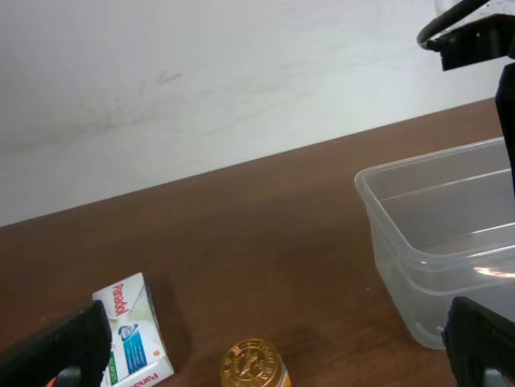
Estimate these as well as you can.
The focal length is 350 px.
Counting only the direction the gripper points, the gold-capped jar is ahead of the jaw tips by 7.8 cm.
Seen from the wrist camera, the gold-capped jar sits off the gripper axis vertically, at 12.2 cm down.
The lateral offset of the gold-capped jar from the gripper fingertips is 1.7 cm left.
